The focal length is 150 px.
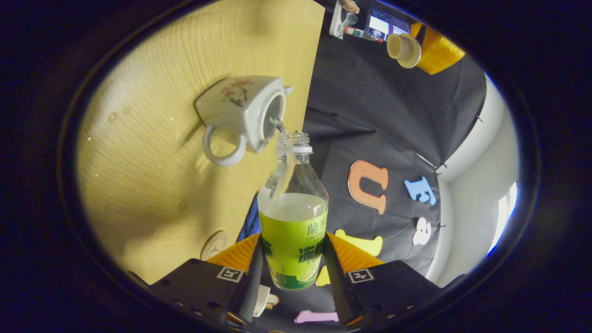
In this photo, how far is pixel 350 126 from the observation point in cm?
97.1

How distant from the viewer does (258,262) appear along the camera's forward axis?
0.095 metres

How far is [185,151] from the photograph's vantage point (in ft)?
0.424

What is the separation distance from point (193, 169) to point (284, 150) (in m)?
0.124

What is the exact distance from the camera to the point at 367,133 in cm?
97.7

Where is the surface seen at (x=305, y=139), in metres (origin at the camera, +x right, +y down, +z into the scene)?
(0.007, -0.028, 0.118)

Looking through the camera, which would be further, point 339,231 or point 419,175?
point 419,175

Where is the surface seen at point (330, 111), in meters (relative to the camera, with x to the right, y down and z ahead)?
(0.232, -0.467, 0.951)

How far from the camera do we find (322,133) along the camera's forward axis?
916mm

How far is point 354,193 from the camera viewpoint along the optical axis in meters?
0.753

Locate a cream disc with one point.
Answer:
(403,50)

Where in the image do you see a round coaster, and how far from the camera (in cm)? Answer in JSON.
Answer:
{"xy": [213, 245], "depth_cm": 22.3}

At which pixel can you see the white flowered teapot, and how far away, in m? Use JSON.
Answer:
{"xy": [240, 108], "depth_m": 0.094}

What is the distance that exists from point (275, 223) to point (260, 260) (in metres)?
0.043

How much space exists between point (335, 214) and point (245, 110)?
2.236 feet

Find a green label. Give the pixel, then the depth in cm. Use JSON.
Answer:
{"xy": [293, 231], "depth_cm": 10.2}

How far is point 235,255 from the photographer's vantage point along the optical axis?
3.51 inches

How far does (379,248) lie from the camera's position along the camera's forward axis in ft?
2.034

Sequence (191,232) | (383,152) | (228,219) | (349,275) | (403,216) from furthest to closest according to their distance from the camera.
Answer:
1. (383,152)
2. (403,216)
3. (228,219)
4. (191,232)
5. (349,275)

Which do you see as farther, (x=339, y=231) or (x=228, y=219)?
(x=339, y=231)

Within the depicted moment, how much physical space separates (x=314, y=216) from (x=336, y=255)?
4.1cm
